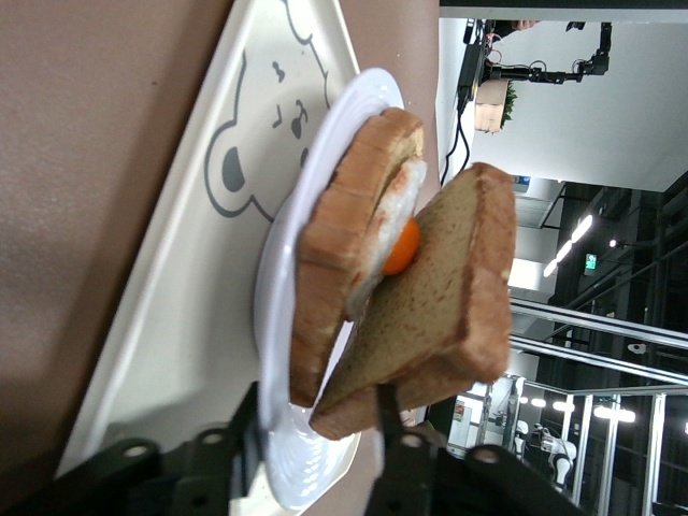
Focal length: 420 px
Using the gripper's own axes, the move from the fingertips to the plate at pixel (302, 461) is 0.9 centimetres left, 2.6 centimetres down and 1.4 centimetres forward.
